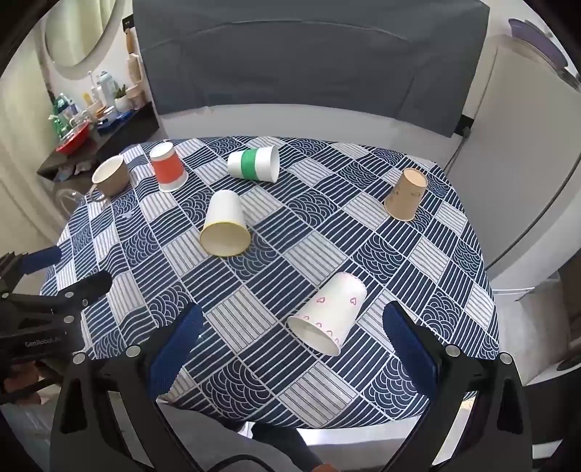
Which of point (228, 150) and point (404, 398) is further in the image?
point (228, 150)

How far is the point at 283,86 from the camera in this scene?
1.984 feet

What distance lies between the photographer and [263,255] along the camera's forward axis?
353mm

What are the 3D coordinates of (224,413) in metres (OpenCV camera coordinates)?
(-0.085, 0.222, 0.217)

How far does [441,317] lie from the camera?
29.0cm

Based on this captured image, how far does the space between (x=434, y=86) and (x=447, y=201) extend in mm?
435

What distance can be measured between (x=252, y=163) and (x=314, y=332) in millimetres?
311

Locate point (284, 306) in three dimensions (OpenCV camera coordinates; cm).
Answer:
(-0.8, 9.2, 30.6)

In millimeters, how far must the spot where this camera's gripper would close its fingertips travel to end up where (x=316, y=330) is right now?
179

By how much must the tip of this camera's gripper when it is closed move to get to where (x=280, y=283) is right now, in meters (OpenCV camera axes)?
(-0.016, 0.026, 0.196)

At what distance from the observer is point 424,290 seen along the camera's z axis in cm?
31.8

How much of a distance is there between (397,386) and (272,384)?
0.171 meters

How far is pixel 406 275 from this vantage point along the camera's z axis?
33.5cm

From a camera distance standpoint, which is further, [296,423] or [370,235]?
[370,235]

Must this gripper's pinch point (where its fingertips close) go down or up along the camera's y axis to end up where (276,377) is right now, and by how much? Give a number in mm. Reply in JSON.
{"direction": "down", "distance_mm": 140}

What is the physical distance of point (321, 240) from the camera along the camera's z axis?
0.370m

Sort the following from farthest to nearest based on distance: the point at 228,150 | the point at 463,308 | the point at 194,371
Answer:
1. the point at 228,150
2. the point at 463,308
3. the point at 194,371

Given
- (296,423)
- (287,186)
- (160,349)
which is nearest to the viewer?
(160,349)

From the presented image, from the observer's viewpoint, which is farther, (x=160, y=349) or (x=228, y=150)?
(x=228, y=150)

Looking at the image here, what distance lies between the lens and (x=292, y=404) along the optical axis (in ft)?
0.748

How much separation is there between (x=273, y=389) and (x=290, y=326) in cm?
8.9

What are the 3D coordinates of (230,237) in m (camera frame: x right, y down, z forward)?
(-0.088, -0.006, 0.324)

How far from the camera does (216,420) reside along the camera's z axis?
0.678ft

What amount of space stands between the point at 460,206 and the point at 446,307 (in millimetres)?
288

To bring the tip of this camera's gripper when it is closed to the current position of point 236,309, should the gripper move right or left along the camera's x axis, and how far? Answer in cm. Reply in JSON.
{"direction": "left", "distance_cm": 7.8}

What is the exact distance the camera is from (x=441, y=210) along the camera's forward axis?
42.3 centimetres

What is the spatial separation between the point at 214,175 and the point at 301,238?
24.9 cm
